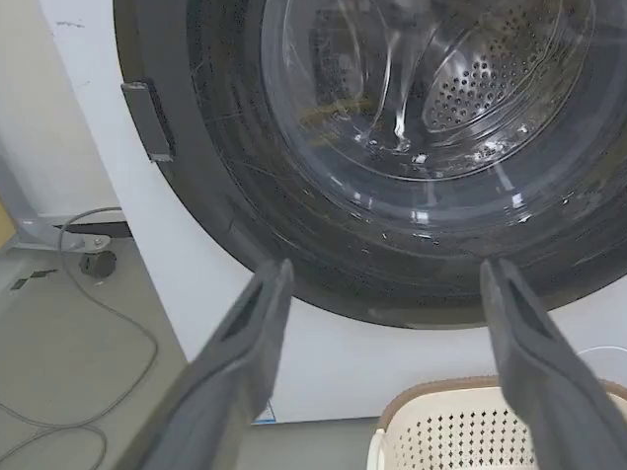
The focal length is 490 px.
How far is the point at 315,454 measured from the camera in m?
0.637

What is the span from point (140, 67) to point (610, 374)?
0.600 meters

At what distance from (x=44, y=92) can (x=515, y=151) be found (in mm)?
900

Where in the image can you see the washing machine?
[65, 51]

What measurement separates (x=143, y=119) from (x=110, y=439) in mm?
539

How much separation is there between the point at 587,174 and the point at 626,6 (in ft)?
0.463

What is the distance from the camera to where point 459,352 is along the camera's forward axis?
21.48 inches

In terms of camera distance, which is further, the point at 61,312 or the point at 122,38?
the point at 61,312

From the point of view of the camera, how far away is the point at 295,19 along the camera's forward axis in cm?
38.3

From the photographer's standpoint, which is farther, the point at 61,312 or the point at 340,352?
the point at 61,312

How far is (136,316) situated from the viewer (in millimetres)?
947

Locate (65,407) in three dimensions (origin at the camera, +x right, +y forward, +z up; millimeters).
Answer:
(-379, 797, -267)

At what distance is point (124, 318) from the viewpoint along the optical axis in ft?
3.114

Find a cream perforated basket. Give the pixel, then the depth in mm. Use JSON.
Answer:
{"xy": [450, 436], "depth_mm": 549}

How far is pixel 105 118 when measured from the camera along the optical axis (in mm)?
426

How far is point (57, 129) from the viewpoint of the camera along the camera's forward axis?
1.031m

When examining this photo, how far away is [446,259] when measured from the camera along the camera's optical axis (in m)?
0.456

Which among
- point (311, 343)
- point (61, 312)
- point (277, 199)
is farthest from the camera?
point (61, 312)

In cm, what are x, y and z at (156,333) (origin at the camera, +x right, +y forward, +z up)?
(-27.3, 89.5, -17.4)
